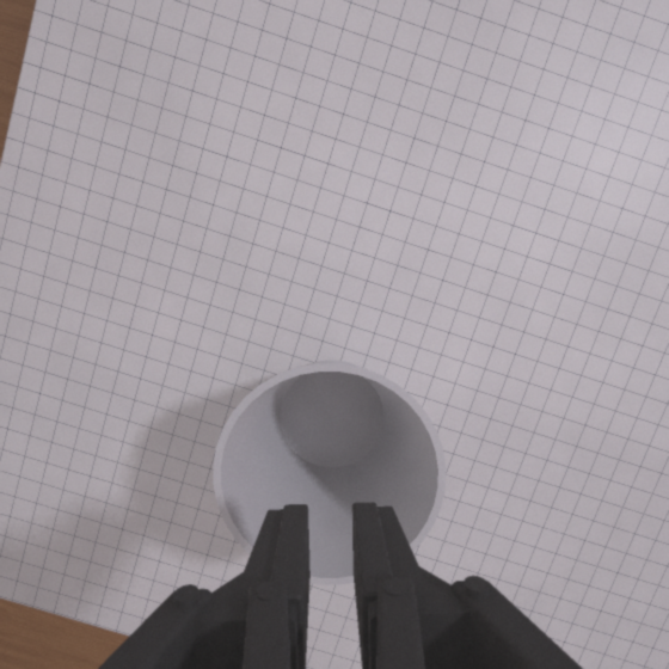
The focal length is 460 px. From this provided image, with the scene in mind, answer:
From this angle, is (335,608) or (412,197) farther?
(335,608)

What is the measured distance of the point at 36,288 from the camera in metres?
0.246

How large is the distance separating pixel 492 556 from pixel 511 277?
15.9cm

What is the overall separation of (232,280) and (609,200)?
7.93 inches

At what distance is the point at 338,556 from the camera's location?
0.632 ft

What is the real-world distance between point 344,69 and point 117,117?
4.65 inches

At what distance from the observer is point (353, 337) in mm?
248

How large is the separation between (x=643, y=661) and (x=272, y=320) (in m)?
0.297

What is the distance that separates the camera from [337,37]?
229mm

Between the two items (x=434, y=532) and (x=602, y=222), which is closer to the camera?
(x=602, y=222)

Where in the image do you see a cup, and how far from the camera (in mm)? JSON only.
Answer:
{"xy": [329, 459], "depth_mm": 253}

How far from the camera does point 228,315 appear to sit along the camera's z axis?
24.7 cm

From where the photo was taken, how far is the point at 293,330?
9.77 inches

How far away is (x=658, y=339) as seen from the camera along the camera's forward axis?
0.811 ft

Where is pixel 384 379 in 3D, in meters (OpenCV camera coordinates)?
(0.019, 0.017, 0.171)

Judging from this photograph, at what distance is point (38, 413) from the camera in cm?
25.5

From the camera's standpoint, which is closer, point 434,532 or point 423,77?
point 423,77

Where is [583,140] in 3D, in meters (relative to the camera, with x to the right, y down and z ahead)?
(0.127, -0.099, 0.234)
